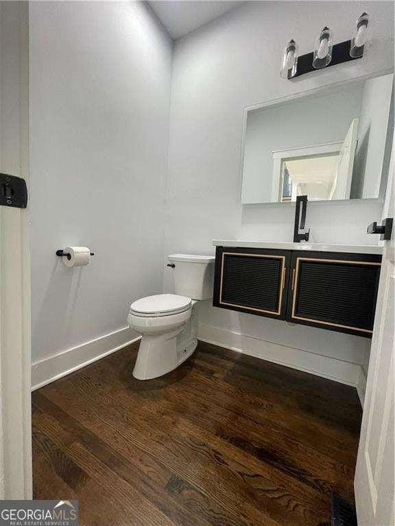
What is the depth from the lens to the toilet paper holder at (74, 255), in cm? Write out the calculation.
Edge pixels: (55, 255), (94, 253)
Actual size across the line of sight: about 22.8 cm
Size in pixels = sqrt((94 - 55)^2 + (255 - 253)^2) = 39 px
Focal length: about 220 px
Depth = focal length * actual size / size in pixels = 220 * 22.8 / 39 = 128.6 cm
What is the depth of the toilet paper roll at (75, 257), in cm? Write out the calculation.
Edge pixels: (62, 257), (92, 255)
Actual size across the line of sight: about 18.0 cm
Size in pixels = sqrt((92 - 62)^2 + (257 - 255)^2) = 30 px
Depth = focal length * actual size / size in pixels = 220 * 18.0 / 30 = 132.0 cm
